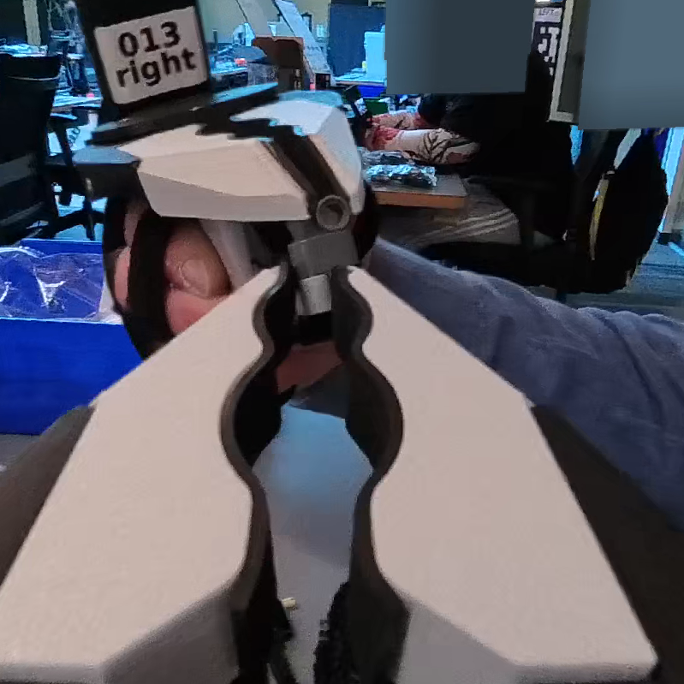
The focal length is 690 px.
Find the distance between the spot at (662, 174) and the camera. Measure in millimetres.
2171 mm.
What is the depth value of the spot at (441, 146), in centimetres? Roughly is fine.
201 cm.
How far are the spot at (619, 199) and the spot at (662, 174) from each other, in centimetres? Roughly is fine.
17 cm.
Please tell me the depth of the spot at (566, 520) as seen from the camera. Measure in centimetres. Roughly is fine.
8 cm.
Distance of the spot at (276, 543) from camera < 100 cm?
Yes.
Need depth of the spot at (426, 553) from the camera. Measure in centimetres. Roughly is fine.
7 cm.
